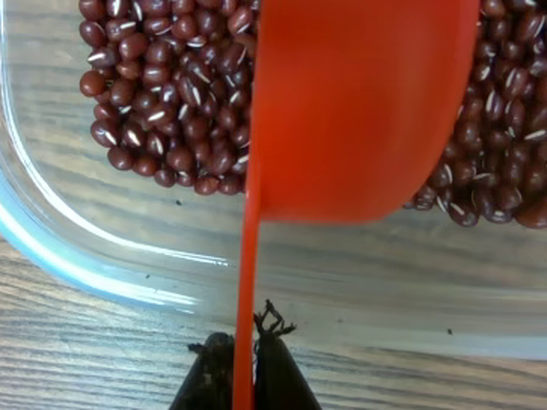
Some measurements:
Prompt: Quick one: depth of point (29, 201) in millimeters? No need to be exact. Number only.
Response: 163

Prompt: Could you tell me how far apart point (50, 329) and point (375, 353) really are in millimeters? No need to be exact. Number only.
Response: 121

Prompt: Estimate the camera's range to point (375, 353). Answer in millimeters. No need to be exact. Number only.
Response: 179

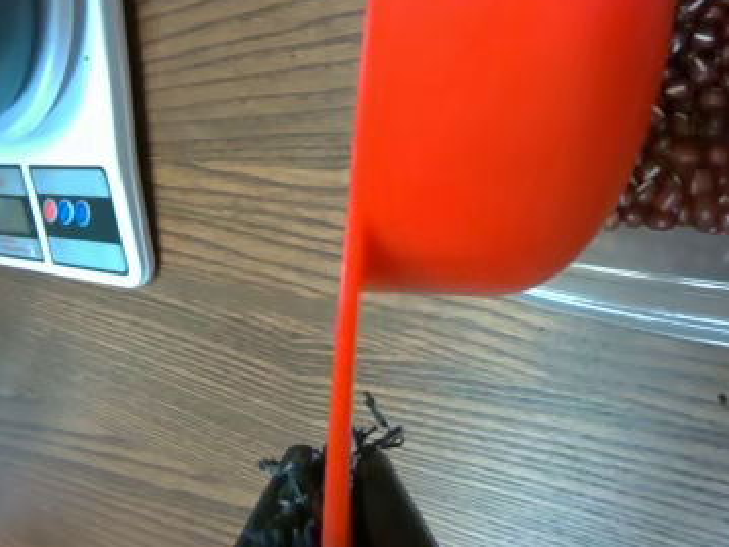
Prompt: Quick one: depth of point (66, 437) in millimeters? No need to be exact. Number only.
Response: 421

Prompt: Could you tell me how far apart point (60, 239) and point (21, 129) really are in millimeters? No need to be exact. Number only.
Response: 61

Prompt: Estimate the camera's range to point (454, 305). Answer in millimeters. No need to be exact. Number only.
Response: 248

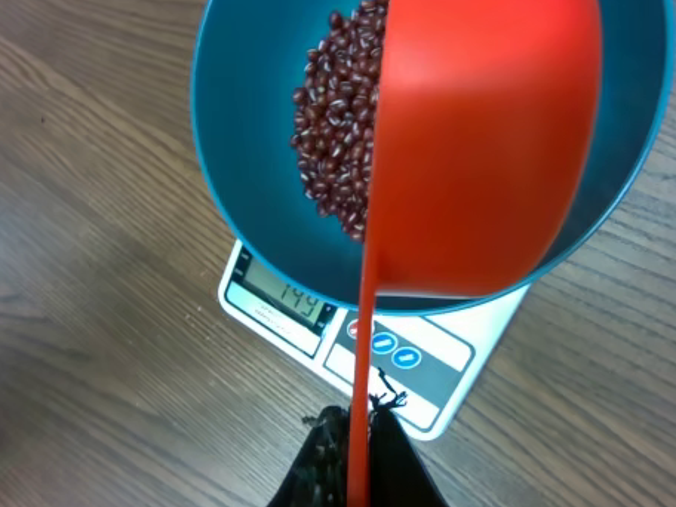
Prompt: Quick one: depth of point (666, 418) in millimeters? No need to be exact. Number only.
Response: 218

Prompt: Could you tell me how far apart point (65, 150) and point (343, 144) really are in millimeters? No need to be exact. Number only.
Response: 246

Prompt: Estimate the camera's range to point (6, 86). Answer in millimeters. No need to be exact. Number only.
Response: 383

